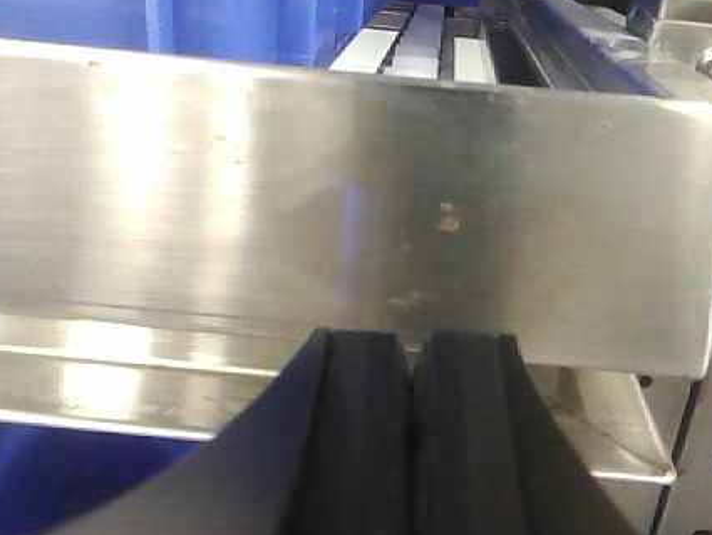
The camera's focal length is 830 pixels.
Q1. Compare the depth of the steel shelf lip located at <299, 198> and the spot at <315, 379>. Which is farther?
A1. The steel shelf lip located at <299, 198>

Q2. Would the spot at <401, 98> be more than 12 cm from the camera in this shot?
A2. Yes

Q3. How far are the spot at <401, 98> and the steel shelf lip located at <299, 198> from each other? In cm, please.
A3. Approximately 3.5 cm

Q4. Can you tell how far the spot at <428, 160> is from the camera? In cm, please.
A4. Approximately 19.6 cm

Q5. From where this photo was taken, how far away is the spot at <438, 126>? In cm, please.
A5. Approximately 19.3 cm

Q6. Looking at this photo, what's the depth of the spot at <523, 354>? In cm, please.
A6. Approximately 21.2 cm

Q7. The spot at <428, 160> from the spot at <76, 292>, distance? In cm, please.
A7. Approximately 9.5 cm

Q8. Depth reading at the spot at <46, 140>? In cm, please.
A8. Approximately 20.1 cm

